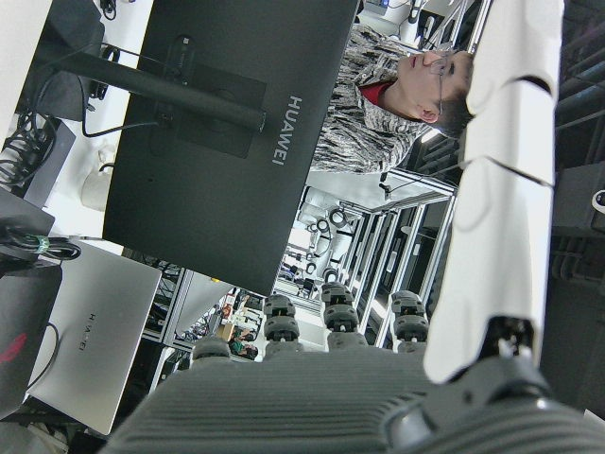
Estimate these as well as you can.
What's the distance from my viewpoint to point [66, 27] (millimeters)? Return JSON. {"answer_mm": 604}
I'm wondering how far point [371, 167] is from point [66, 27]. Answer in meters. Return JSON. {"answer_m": 0.92}
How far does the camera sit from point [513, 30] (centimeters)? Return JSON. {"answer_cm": 11}
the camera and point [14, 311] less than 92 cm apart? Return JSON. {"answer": true}
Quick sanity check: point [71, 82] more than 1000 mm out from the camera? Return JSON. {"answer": false}
